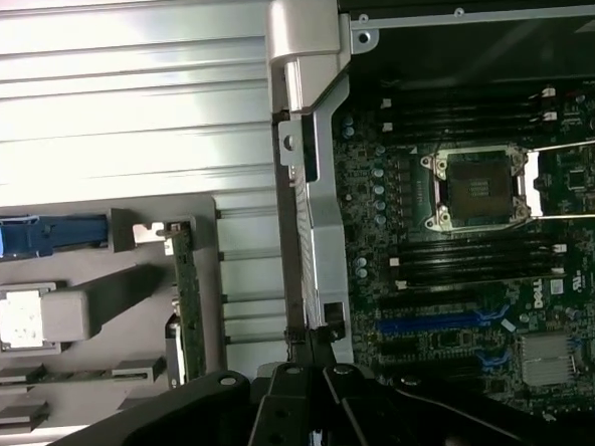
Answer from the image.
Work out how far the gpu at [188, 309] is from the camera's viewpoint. About 30.3 cm from the camera.
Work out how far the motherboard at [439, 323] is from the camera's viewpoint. About 35.7 cm from the camera.
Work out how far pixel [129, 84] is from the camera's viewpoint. About 36.0 cm from the camera.
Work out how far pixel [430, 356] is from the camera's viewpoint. About 36.0 cm from the camera.
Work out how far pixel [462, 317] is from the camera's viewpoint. About 35.5 cm from the camera.
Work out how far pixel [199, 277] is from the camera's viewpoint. About 36.4 cm from the camera.
